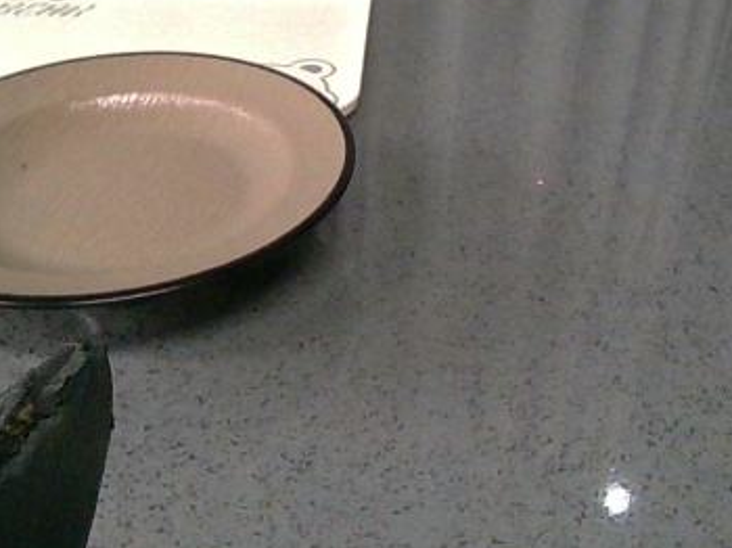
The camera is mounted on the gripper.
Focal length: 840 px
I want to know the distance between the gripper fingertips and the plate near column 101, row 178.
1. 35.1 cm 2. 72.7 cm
1.
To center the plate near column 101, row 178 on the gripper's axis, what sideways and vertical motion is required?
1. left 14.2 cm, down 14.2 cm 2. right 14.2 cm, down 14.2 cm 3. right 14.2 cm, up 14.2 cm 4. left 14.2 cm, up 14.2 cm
1.
